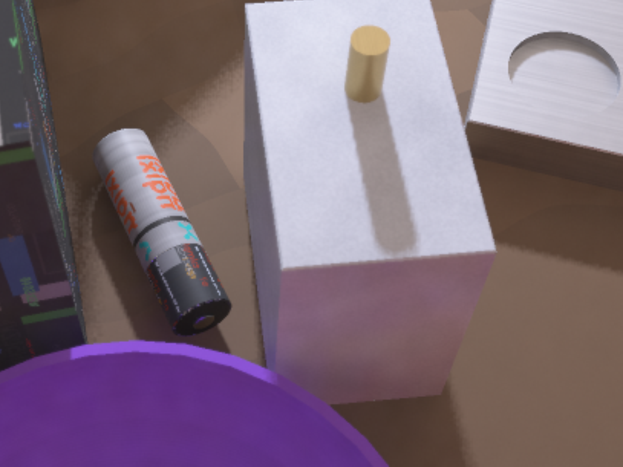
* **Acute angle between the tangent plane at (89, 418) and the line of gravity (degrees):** 41
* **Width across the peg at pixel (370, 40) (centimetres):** 1
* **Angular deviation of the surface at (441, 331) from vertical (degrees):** 0
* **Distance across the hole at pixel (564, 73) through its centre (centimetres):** 3
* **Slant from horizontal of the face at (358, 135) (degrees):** 0
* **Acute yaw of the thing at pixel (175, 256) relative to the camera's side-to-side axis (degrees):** 63
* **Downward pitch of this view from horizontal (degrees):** 59
